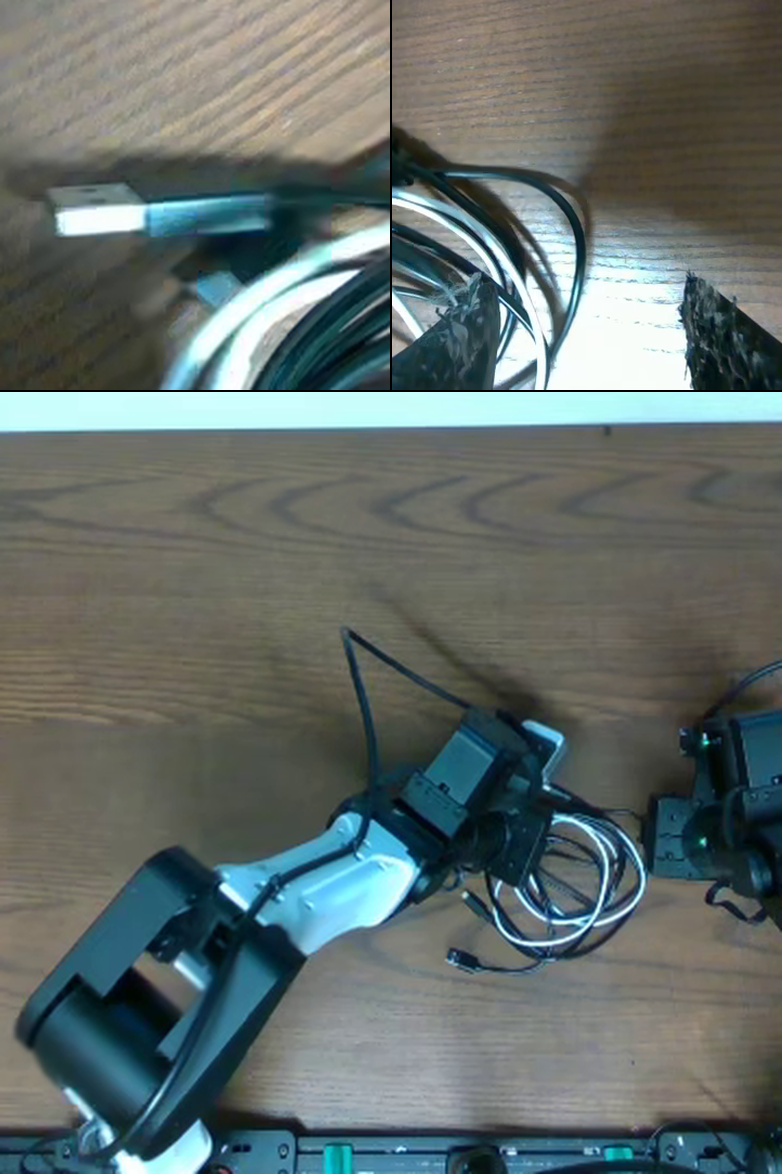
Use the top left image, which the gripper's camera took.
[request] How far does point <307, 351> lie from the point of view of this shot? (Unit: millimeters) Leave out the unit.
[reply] 105
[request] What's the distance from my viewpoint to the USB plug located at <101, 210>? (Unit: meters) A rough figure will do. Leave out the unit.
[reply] 0.11
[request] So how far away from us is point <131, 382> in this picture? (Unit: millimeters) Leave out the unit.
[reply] 112
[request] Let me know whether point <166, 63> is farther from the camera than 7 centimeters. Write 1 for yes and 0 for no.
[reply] 1
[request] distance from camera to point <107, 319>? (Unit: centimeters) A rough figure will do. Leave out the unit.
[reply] 11
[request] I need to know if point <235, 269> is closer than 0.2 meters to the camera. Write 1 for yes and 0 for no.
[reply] 1
